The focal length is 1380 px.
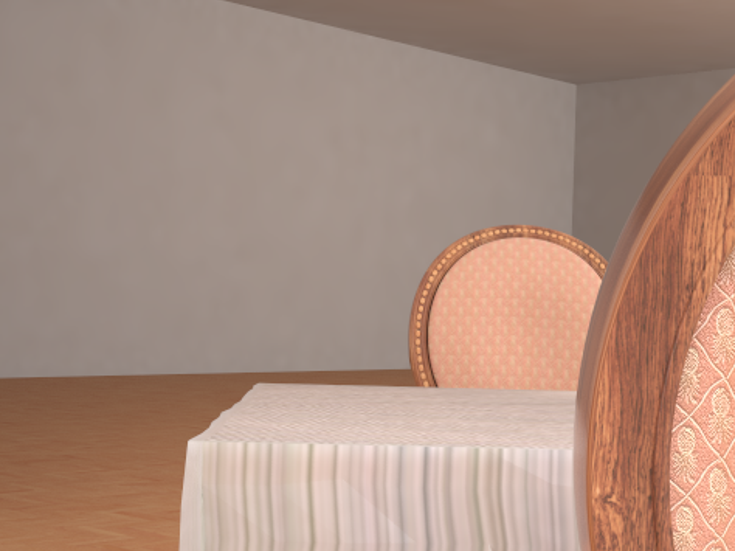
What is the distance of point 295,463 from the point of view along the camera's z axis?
1.05 m

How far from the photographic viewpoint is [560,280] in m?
2.31

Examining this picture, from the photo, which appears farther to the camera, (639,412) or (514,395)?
(514,395)

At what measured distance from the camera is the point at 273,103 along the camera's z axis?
1550 cm

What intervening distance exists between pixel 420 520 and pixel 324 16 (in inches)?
585

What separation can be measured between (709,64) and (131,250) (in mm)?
8038

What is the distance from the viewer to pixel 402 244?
17.0m

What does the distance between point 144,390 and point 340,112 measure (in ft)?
18.1

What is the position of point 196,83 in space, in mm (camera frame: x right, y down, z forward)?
(-1800, -2023, 14714)

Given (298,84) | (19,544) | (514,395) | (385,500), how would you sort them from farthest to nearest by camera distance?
(298,84) → (19,544) → (514,395) → (385,500)

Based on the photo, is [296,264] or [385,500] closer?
[385,500]

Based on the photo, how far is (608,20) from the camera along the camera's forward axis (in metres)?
15.2

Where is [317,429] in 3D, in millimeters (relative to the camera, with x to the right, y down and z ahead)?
(-43, 131, 1174)

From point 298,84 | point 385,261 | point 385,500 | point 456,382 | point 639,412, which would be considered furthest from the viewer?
point 385,261

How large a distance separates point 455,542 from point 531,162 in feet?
59.2

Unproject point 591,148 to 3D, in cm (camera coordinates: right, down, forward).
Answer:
(317, -179, 1938)

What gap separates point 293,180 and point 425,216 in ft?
7.45

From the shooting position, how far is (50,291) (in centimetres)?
1345

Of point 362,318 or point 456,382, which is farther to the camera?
point 362,318

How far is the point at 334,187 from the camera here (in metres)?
16.2

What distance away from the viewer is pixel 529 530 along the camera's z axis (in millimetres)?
1045

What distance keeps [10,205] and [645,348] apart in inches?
517

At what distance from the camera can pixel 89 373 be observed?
45.2 feet
